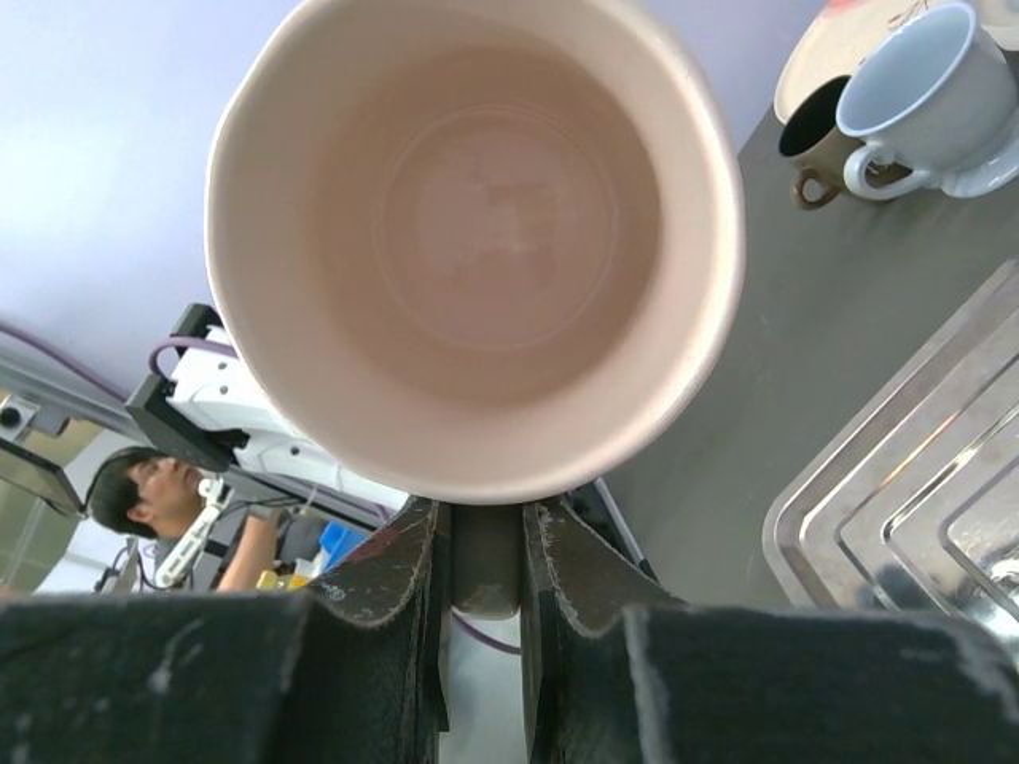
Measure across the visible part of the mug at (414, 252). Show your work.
Physical size ≈ 8.6 cm
Opposite edges: (207, 252), (742, 252)
Size in the image = 742 - 207 = 535 px
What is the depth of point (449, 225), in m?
0.141
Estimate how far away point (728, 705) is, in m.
0.031
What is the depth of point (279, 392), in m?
0.108
